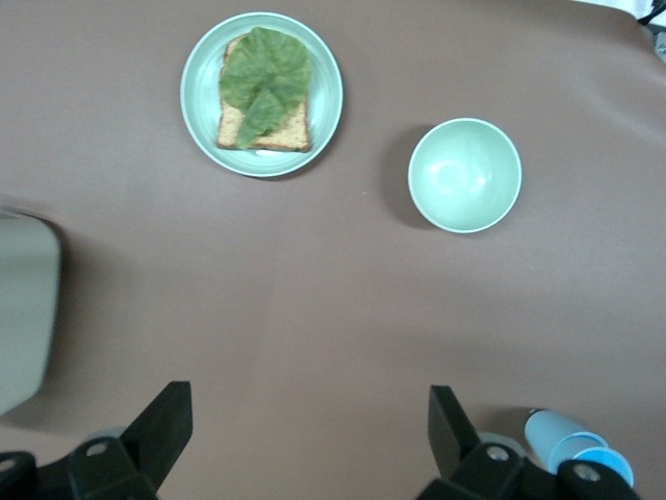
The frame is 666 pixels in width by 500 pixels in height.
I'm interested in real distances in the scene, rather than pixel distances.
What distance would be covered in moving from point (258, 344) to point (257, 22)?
0.412 metres

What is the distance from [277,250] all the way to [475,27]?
386mm

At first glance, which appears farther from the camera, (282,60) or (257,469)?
(257,469)

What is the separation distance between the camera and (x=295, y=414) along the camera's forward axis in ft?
1.814

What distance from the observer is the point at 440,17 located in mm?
514

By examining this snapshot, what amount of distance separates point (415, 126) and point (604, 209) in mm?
277

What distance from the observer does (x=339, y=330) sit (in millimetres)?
545

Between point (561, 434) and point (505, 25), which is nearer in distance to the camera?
point (561, 434)

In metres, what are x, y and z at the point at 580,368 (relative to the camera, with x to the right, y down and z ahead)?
(0.337, 0.157, 0.552)

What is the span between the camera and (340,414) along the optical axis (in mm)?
553

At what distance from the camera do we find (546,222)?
1.758ft

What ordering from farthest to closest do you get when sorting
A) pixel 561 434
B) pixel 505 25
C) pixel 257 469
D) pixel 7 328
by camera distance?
pixel 257 469 > pixel 505 25 > pixel 561 434 > pixel 7 328

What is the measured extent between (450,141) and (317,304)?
0.890ft

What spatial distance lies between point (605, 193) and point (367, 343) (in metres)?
0.375

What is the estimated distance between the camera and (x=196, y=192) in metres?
0.529

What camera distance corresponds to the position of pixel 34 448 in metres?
0.552

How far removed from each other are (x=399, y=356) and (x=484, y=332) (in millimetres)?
120

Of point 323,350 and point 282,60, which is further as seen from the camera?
point 323,350

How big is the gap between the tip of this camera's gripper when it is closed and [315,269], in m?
0.377

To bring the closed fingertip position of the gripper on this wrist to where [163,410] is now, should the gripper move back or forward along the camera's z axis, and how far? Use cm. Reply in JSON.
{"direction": "back", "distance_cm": 3.7}

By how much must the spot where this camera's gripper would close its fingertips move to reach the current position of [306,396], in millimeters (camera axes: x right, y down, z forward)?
(-31, 132, 387)

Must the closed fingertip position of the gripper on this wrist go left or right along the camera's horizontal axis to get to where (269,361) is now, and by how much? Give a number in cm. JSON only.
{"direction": "left", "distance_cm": 8.1}

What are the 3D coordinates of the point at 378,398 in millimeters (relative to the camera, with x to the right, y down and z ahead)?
(58, 197, 552)

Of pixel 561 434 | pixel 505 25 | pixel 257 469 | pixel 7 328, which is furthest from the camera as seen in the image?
pixel 257 469

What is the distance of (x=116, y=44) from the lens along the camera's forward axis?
0.512 m

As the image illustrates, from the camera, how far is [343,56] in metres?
0.517

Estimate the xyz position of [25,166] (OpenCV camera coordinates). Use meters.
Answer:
(-0.406, -0.116, 0.523)
